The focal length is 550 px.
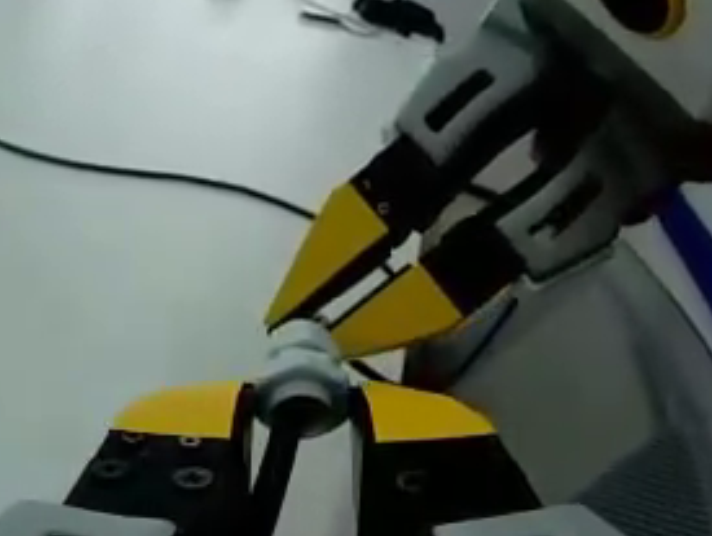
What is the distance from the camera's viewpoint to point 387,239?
0.161m

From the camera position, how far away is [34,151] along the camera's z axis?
1.489 feet

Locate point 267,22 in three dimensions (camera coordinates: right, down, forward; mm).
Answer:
(-196, -551, 1134)

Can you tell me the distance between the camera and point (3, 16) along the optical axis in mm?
674

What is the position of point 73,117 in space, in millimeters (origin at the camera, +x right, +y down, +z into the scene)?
(-308, -153, 525)

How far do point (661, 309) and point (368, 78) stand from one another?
0.827 metres

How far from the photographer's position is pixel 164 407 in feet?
0.321

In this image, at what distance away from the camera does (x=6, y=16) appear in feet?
2.229

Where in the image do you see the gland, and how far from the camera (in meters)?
(296, 368), 0.122 meters

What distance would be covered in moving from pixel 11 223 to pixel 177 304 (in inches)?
5.94

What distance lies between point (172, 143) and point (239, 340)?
0.925 feet

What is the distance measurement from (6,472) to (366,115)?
2.403 feet

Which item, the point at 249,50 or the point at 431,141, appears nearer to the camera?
the point at 431,141

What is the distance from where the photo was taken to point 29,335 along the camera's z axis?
1.004ft

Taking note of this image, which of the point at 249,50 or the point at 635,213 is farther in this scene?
the point at 249,50

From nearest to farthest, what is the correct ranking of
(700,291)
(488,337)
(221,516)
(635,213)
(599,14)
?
(221,516)
(599,14)
(635,213)
(488,337)
(700,291)

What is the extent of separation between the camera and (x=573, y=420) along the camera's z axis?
0.321 m

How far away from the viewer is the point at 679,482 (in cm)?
23.3
